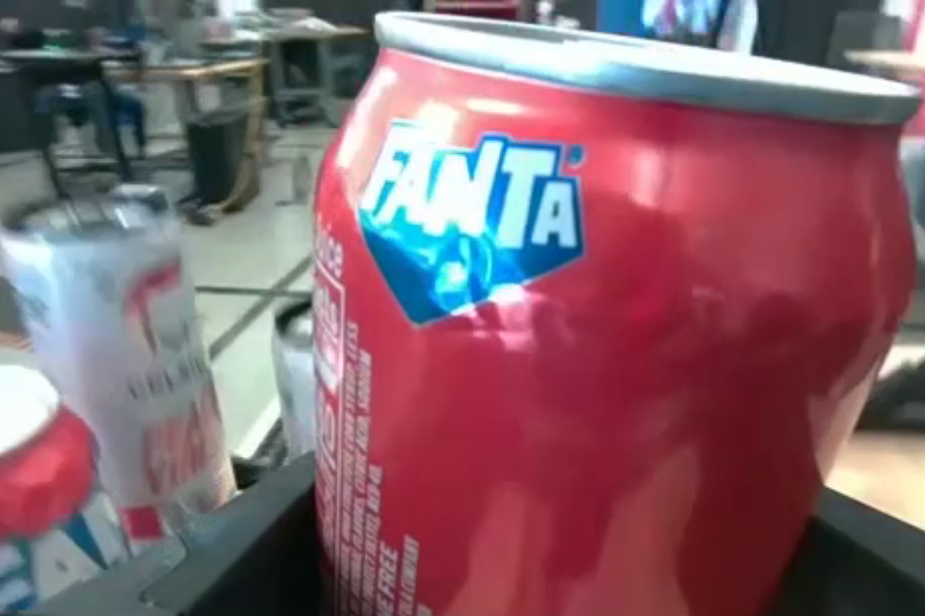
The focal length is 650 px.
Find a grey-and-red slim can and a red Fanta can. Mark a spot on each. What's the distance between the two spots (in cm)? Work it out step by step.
Grey-and-red slim can: at (95, 259), depth ≈ 20.5 cm
Red Fanta can: at (617, 243), depth ≈ 4.8 cm
Difference in the image plane ≈ 13.3 cm
Depth difference = 20.5 - 4.8 = 15.7 cm
Total distance = √(difference in the image plane² + depth difference²) = √(13.3² + 15.7²) = 20.6 cm
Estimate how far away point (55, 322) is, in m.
0.212
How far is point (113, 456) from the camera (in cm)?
23.8
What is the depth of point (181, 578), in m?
0.064
